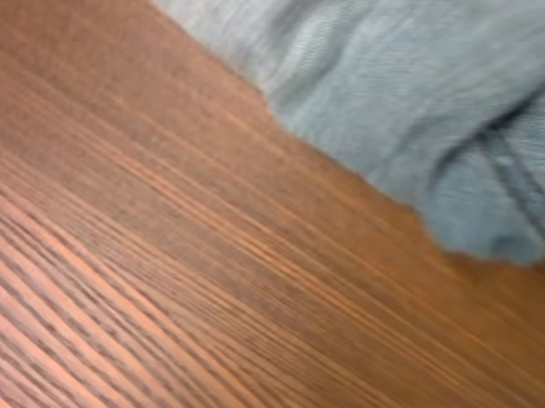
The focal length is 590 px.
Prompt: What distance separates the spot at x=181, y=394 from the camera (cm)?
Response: Approximately 22.1 cm.

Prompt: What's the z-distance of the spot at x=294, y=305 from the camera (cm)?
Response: Approximately 20.9 cm.

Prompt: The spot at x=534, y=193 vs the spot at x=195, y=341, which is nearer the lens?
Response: The spot at x=534, y=193.

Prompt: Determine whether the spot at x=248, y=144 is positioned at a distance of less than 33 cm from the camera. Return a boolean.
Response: True

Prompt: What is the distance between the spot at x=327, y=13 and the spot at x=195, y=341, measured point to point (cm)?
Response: Approximately 12.3 cm.

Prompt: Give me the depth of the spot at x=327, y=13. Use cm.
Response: Approximately 20.0 cm.

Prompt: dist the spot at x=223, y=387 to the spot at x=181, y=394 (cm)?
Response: Approximately 1.6 cm.

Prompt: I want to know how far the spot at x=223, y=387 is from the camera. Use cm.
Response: Approximately 21.7 cm.

